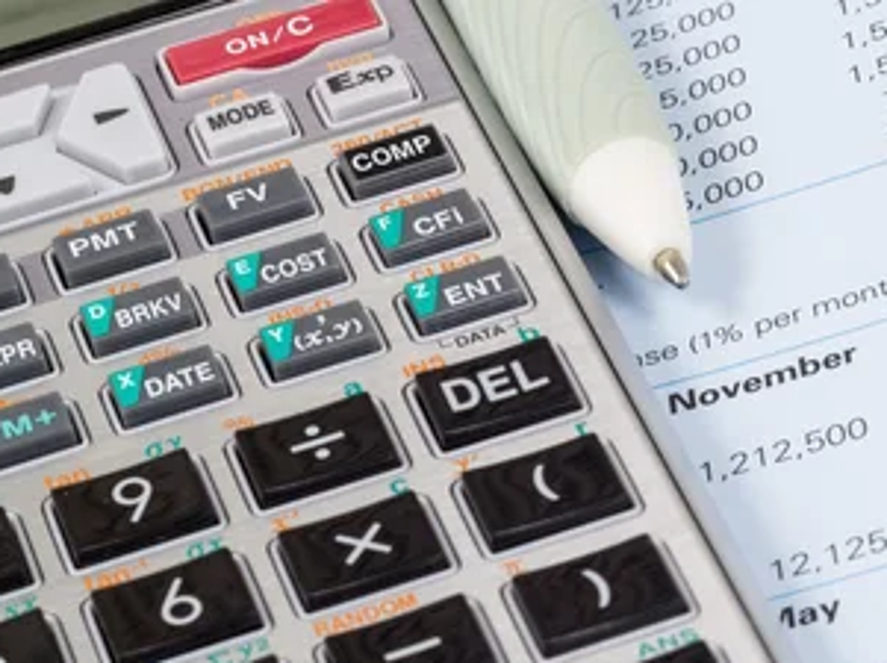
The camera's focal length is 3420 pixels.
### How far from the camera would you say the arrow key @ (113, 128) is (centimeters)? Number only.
28.3

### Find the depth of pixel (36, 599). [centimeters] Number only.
25.0

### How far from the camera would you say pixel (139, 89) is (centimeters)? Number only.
28.7

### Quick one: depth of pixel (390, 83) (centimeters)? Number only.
28.4

